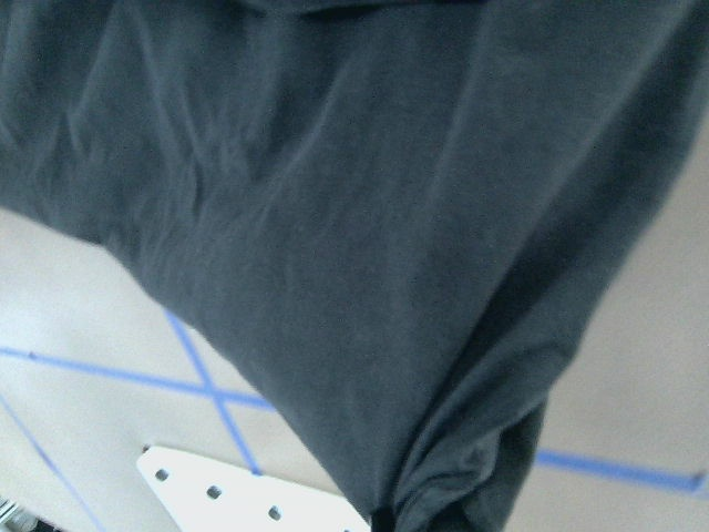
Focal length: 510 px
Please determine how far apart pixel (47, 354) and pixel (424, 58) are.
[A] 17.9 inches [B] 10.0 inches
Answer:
A
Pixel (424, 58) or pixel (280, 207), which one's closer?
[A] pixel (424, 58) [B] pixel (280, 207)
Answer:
A
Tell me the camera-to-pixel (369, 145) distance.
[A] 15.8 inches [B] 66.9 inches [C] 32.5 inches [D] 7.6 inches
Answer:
D
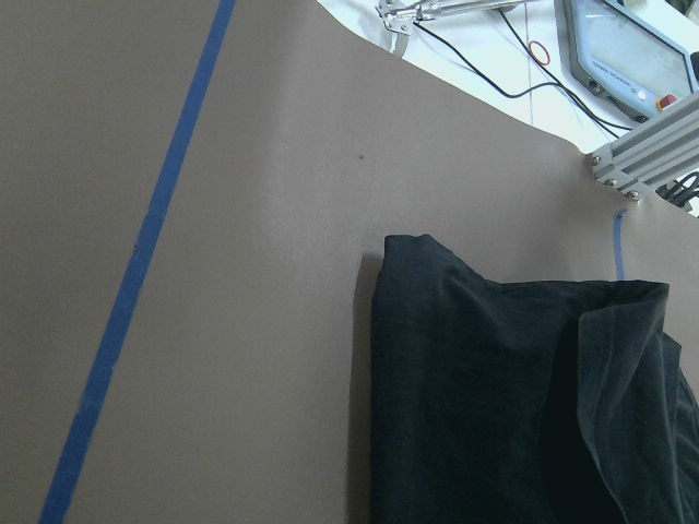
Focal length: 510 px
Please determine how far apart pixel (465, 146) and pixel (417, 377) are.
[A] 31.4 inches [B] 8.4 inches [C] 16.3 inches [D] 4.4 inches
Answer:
B
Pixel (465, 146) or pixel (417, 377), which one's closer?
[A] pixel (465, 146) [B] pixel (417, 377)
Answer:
B
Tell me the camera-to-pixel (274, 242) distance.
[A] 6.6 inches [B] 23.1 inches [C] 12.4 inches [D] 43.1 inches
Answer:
C
